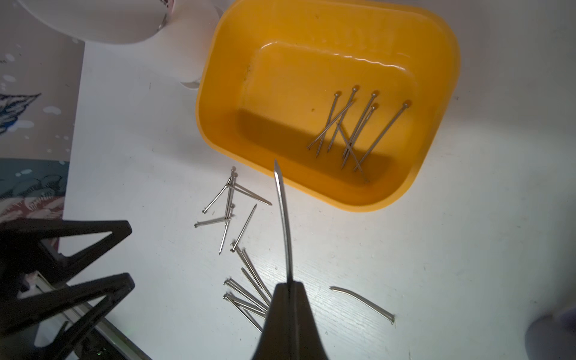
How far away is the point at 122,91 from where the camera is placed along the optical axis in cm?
38.7

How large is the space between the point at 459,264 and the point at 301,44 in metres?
0.291

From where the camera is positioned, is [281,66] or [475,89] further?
[281,66]

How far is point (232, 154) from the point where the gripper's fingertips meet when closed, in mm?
158

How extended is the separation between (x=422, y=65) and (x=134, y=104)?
0.454 meters

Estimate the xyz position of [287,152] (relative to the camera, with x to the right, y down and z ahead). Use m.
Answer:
(-0.001, -0.031, 0.265)

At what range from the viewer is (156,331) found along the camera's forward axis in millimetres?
355

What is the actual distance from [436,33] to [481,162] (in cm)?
12.3

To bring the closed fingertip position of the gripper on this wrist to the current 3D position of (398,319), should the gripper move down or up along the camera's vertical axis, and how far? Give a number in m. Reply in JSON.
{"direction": "down", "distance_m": 0.095}

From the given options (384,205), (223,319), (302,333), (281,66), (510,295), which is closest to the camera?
(302,333)

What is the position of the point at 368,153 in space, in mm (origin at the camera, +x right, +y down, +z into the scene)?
(91, -26, 229)

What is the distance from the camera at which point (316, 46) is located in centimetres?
24.7

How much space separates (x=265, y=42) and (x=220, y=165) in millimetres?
171

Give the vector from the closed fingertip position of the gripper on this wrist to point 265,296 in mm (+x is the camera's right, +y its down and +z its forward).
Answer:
(-31, 102, 183)

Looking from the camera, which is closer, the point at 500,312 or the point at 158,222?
the point at 500,312

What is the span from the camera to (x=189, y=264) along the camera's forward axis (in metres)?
0.327

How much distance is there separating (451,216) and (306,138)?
0.173 metres

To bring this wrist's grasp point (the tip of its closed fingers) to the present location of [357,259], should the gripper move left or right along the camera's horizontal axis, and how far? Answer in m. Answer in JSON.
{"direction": "right", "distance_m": 0.080}

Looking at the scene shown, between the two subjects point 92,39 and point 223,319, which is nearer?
point 92,39

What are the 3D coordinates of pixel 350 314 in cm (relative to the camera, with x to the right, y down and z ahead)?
(7.5, 15.1, 24.0)

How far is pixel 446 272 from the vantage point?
0.207 meters

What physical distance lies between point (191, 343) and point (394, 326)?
30.8cm

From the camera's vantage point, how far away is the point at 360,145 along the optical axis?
234 mm

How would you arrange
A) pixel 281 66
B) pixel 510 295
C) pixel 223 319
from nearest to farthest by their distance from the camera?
pixel 510 295, pixel 281 66, pixel 223 319

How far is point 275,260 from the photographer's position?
10.78 inches

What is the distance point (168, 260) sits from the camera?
0.345 meters

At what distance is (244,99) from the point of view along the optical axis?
286 mm
